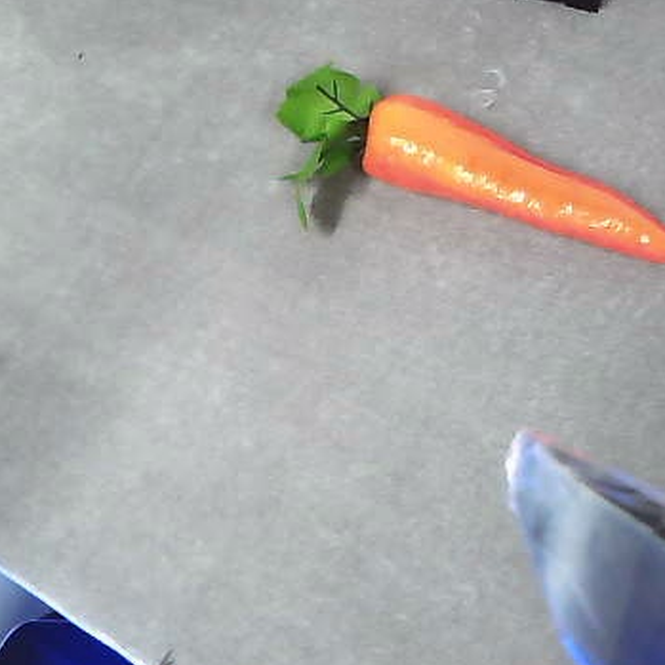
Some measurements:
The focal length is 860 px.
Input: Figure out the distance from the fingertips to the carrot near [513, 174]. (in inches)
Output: The fingertips are 10.7 inches from the carrot near [513, 174].
